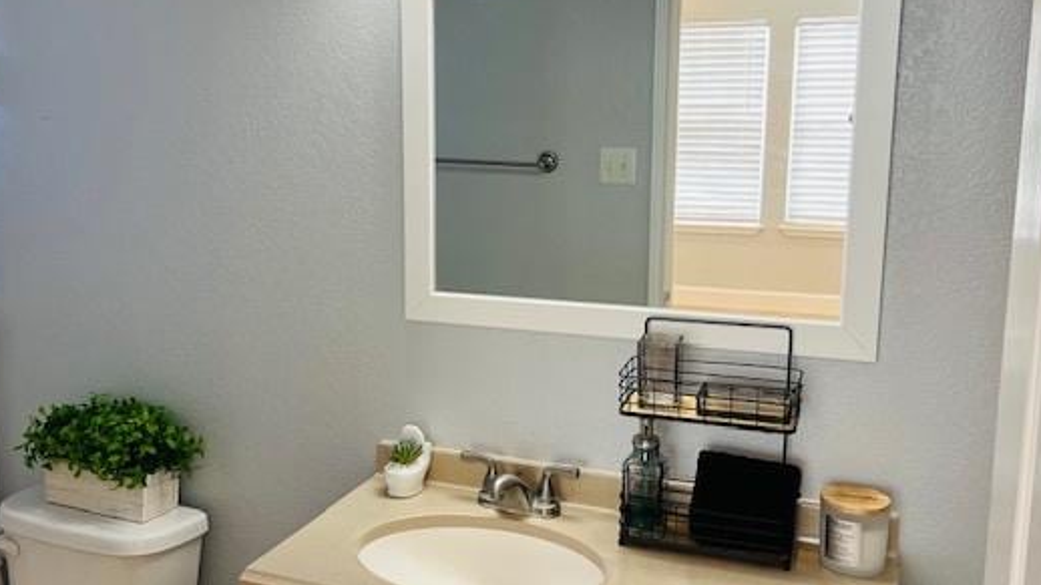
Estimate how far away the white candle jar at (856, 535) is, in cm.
142.6
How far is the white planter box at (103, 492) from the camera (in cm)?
191.6
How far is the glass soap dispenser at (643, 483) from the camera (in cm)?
156.0
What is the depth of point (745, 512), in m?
1.476
